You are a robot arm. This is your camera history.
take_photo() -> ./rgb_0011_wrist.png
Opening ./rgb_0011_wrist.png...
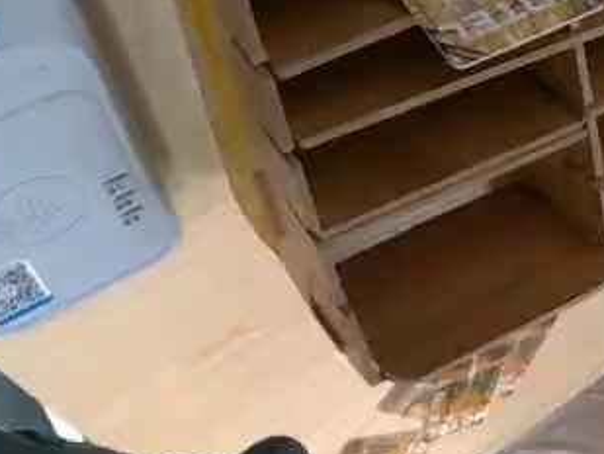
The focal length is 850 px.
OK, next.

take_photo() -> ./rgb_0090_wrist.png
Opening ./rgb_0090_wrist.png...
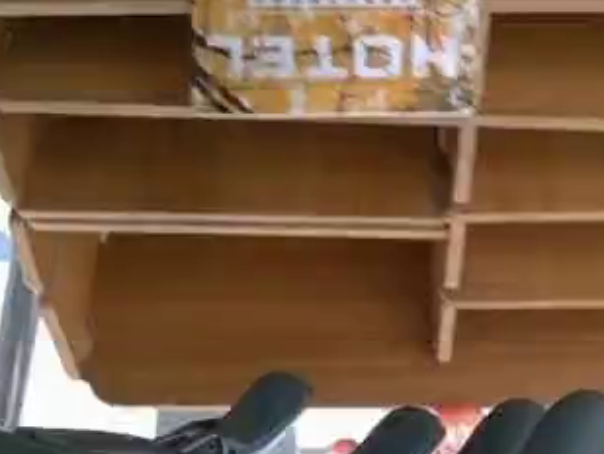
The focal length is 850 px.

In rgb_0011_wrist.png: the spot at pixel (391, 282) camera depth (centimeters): 30.3
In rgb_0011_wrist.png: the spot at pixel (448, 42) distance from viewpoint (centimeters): 23.8
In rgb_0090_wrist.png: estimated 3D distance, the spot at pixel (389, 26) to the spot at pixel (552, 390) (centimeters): 11.6
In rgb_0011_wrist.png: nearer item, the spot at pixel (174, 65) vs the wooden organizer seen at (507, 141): wooden organizer seen at (507, 141)
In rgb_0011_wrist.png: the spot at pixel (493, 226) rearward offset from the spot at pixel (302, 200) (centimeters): 6.8
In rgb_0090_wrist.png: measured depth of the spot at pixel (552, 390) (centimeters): 22.5
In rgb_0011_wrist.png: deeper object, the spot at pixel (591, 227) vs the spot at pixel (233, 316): spot at pixel (233, 316)
